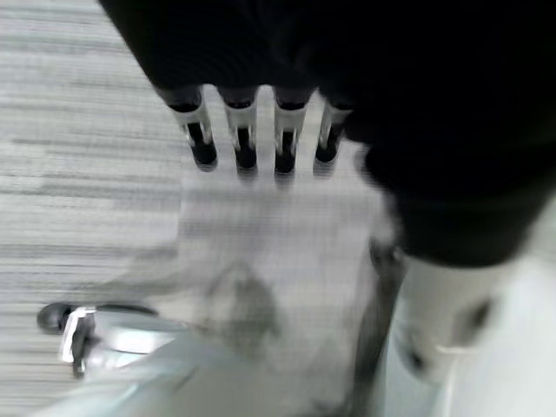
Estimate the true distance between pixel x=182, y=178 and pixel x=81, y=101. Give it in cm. Around 23.1 cm, point to point.
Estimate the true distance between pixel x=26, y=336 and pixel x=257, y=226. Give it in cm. Around 46.4 cm, point to point.
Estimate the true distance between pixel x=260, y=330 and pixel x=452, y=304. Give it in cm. Around 42.8 cm, point to point.
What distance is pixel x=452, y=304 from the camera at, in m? Pixel x=452, y=304 sits about 0.180 m away.
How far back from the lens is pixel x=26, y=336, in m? I'd say 0.492 m.
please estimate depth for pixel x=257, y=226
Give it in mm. Its depth is about 553 mm.
